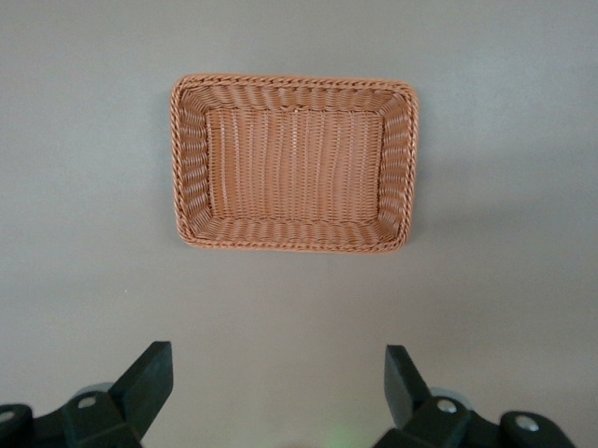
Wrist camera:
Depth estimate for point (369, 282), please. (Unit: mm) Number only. 618
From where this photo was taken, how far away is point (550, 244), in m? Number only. 0.604
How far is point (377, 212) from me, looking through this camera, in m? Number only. 0.590
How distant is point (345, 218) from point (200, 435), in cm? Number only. 49.2
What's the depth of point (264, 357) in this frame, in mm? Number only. 646
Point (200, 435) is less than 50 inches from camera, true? Yes
